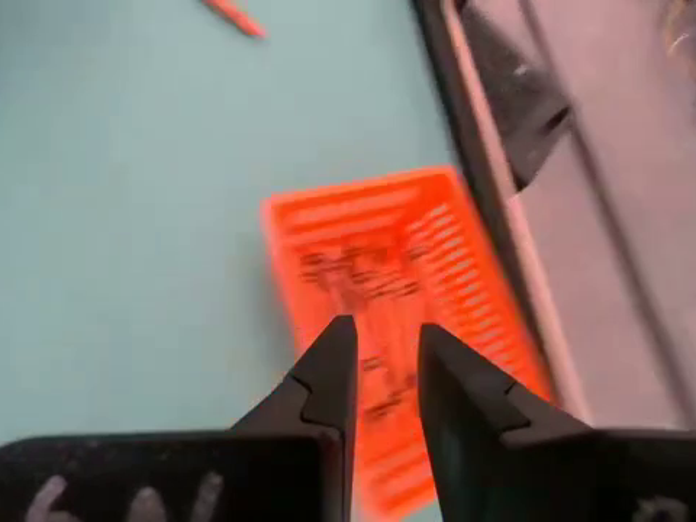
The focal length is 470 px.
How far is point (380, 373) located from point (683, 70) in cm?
234.1

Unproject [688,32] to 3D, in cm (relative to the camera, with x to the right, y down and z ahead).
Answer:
(147.7, -99.3, 202.3)

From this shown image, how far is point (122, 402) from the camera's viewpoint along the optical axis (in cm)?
22.2

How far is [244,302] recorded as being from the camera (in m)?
0.258

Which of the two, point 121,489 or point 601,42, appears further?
point 601,42

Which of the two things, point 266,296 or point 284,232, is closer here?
point 284,232

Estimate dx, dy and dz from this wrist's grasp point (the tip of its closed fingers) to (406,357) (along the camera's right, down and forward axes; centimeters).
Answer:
(2.2, 3.4, 15.1)

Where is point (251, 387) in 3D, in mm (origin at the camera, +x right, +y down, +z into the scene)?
(-51, 67, 246)

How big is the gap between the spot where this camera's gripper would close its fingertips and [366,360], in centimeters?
14.6

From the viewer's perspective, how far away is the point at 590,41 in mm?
1769

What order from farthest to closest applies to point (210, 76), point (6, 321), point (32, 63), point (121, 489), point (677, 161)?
point (677, 161) → point (210, 76) → point (32, 63) → point (6, 321) → point (121, 489)

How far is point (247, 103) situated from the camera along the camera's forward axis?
0.978 ft

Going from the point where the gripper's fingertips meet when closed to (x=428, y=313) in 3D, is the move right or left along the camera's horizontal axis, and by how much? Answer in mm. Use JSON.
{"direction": "right", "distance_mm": 37}

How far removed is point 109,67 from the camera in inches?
10.70

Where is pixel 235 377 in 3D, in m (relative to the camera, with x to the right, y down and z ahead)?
(-0.059, 0.061, 0.244)

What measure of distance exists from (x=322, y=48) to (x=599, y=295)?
4.224 ft

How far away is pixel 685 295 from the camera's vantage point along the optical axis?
1484 millimetres

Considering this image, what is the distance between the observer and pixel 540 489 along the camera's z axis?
0.174 ft

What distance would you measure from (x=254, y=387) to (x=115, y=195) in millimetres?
127

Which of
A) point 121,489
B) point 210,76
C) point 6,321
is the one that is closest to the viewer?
point 121,489

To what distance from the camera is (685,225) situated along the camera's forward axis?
1598mm

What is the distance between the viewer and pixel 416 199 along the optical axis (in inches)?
10.24

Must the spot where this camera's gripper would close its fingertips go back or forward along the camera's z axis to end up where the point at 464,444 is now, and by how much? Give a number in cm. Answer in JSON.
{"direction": "back", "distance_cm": 3.4}

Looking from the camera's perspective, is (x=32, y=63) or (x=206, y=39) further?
(x=206, y=39)

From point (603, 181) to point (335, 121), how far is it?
1.489m

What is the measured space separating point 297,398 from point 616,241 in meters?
1.626

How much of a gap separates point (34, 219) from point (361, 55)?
0.790 ft
